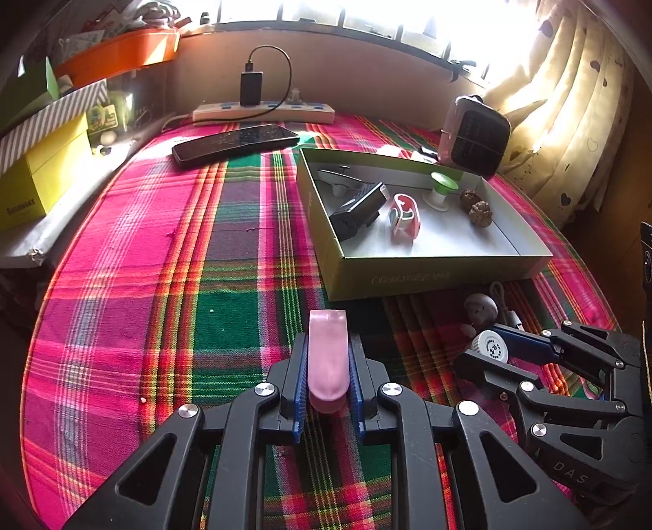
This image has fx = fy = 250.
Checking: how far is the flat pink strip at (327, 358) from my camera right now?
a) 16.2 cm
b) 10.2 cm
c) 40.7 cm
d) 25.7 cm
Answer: b
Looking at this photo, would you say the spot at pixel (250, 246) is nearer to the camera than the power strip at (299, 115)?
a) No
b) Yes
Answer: b
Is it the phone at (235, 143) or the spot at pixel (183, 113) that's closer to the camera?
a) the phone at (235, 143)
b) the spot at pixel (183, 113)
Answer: a
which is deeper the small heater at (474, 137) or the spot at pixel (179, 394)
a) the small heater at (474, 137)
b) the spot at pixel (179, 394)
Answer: a
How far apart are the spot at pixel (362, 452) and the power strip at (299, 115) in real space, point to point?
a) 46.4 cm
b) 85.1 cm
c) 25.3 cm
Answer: a
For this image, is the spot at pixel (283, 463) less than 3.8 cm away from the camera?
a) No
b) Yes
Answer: a
